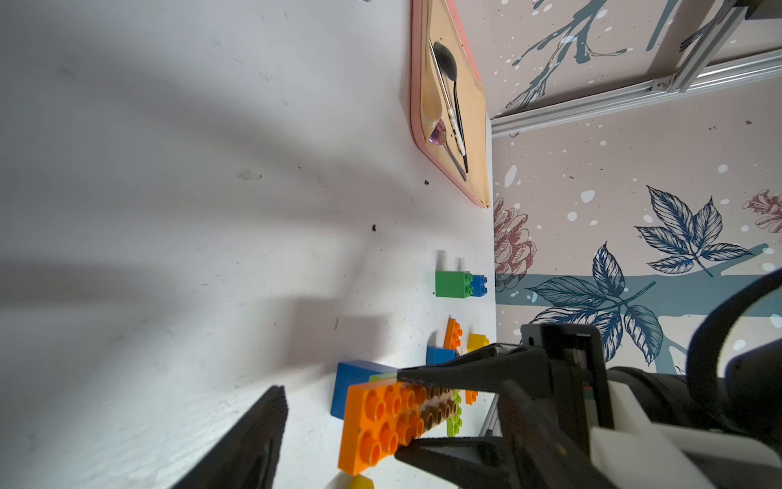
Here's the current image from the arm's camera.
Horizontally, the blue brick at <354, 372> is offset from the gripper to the left.
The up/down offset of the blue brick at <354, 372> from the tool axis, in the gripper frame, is 75 millimeters down.
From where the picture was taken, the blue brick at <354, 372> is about 190 millimeters away.
